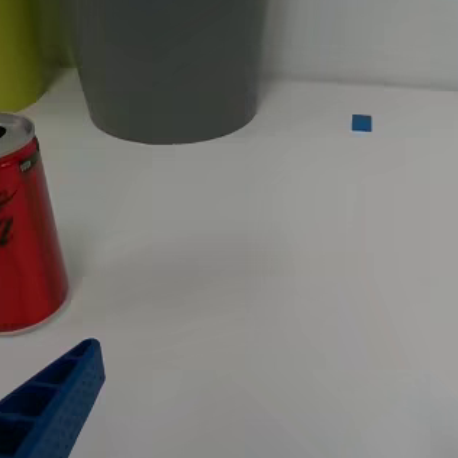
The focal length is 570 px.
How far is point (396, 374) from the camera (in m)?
0.28
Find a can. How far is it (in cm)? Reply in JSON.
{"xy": [6, 225], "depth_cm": 25.9}
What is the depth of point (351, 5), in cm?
59.9
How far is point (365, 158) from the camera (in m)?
0.49
